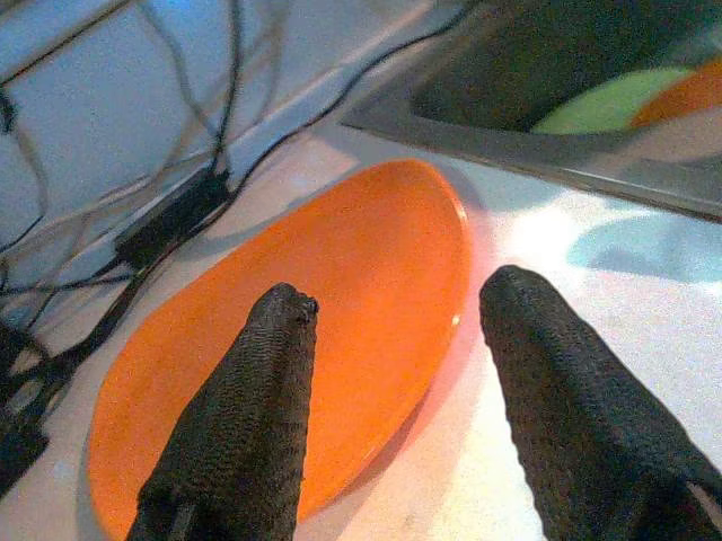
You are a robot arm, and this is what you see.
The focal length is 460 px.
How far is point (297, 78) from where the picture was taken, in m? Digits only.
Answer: 0.513
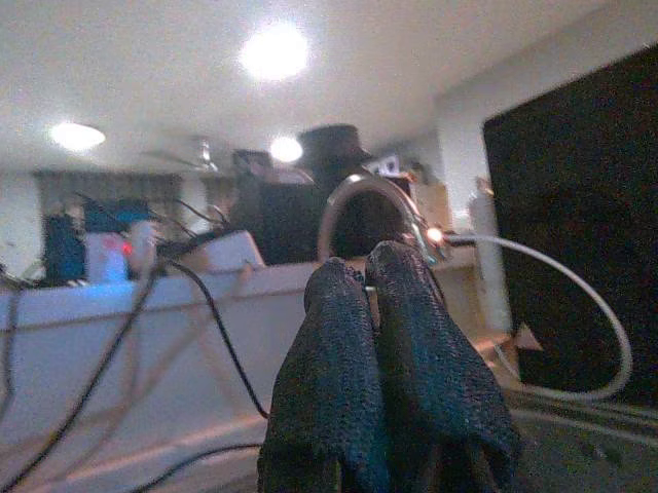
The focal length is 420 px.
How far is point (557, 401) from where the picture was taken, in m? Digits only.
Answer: 0.609
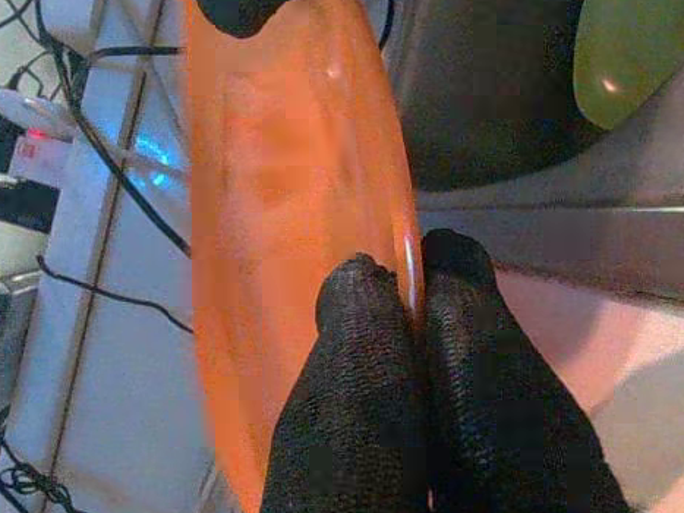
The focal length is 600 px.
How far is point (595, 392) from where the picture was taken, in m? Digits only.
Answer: 0.146
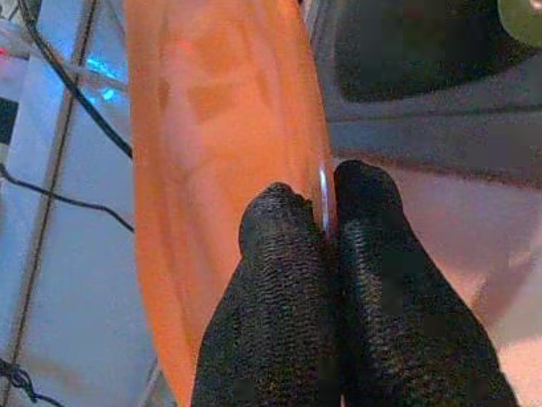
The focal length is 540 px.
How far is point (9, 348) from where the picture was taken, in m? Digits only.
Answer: 0.499
